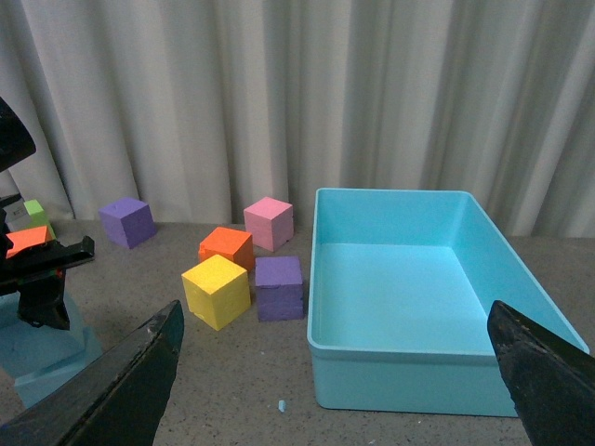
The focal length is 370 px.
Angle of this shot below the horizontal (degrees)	28
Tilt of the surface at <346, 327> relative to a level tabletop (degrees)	2
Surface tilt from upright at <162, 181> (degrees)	2
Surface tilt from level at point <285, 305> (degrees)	87
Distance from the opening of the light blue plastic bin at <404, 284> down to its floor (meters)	0.097
